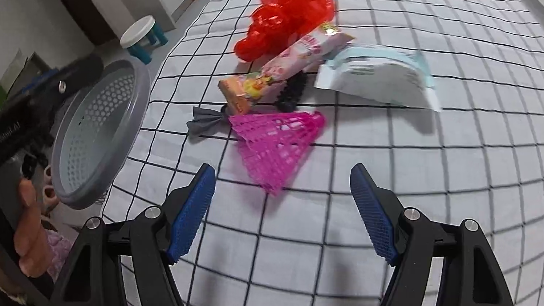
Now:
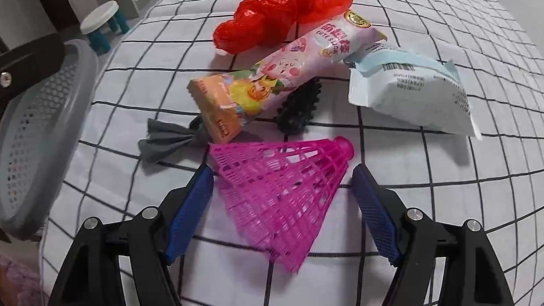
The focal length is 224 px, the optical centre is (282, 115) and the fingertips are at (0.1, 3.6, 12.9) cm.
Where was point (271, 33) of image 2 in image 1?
[273, 44]
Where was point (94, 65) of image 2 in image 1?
[147, 76]
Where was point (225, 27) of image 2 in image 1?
[240, 44]
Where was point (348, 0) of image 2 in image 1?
[329, 12]
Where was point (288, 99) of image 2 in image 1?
[284, 89]
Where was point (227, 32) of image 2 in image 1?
[242, 47]
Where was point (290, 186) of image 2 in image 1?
[279, 145]
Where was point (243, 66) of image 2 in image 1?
[255, 69]
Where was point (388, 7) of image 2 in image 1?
[376, 9]
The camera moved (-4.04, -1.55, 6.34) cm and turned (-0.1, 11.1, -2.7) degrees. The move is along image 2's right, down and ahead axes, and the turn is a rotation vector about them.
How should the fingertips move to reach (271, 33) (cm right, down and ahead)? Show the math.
Match in image 1: (273, 44)
Lens distortion: small
Without the rotation = (273, 44) rotated by (0.1, -11.1, 2.7) degrees = (232, 40)
Disparity in x = 232 - 271 = -39 px
Pixels from centre = 232 - 282 = -50 px
Depth = (focal length × move right - pixels from centre × move ahead) / disparity = (224 × (-4.04) - (-50) × 6.34) / (-39) = (-904.96 - (-317)) / (-39) = -587.96 / (-39) = 15.1 cm
Right of the camera ≈ -0.8 cm
Down from the camera ≈ -5.8 cm
From the fingertips = (right, down, depth) - fingertips = (-0.8, -5.8, 15.1) - (0.1, 3.6, 12.9) = (-0.9, -9.4, 2.2) cm
If I closed now, would that point be between the fingertips? no
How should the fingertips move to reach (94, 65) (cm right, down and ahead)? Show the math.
Match in image 1: (147, 76)
Lens distortion: too large to triangulate
Depth ≈ 16.7 cm
Right of the camera ≈ -19.7 cm
Down from the camera ≈ -5.2 cm
From the fingertips = (right, down, depth) - fingertips = (-19.7, -5.2, 16.7) - (0.1, 3.6, 12.9) = (-19.8, -8.8, 3.8) cm
If I closed now, would that point be between the fingertips? no
